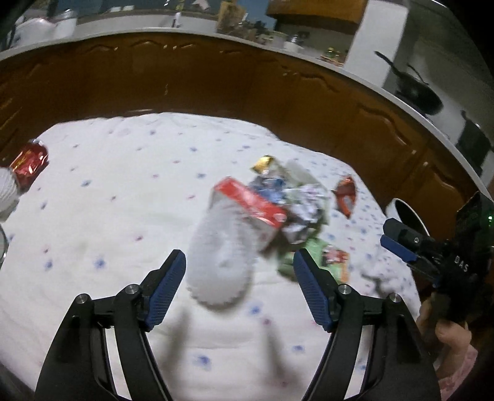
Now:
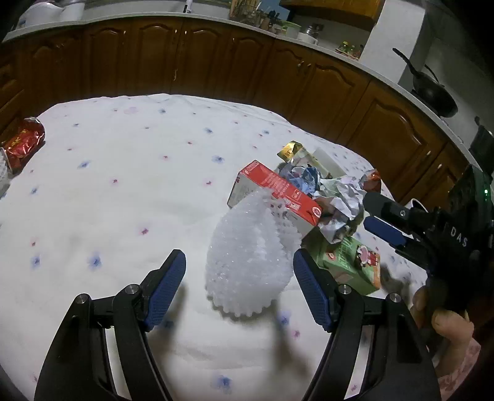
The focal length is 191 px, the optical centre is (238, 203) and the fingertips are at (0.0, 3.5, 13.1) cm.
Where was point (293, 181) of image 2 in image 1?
[262, 192]
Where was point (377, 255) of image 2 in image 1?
[346, 253]
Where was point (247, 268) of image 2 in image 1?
[218, 266]
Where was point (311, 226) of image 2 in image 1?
[276, 229]
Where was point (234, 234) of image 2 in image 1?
[208, 238]
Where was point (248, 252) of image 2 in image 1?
[219, 253]
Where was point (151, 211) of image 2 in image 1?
[144, 222]
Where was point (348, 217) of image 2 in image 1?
[307, 221]
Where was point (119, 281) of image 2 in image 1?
[120, 279]
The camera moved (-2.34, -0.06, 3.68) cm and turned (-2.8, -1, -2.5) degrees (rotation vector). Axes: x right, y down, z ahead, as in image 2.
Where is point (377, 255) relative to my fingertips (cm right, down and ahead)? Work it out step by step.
Match in image 1: (346, 253)
Lens distortion: too large to triangulate
Depth by eye ≈ 17.2 cm
Right of the camera ≈ 16.1 cm
Down from the camera ≈ 6.0 cm
From the fingertips = (right, down, depth) - fingertips = (16.1, 6.0, 17.2) - (0.0, 3.5, 13.1) = (16.1, 2.5, 4.1) cm
Between the fingers? no
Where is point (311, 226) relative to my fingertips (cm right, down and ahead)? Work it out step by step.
Match in image 1: (276, 229)
Lens distortion: too large to triangulate
Depth by eye ≈ 15.4 cm
Right of the camera ≈ 6.3 cm
Down from the camera ≈ 2.0 cm
From the fingertips = (right, down, depth) - fingertips = (6.3, 2.0, 15.4) - (0.0, 3.5, 13.1) = (6.3, -1.5, 2.3) cm
Between the fingers? no
